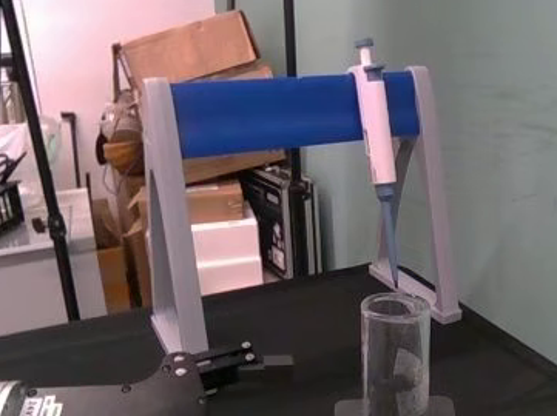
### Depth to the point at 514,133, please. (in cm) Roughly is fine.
approx. 96 cm

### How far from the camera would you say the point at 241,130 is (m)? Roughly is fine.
approx. 0.57 m

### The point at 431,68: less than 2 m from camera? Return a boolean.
true

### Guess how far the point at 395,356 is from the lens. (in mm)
approx. 148 mm

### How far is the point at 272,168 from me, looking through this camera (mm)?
approx. 1820 mm

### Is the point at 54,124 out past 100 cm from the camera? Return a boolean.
true

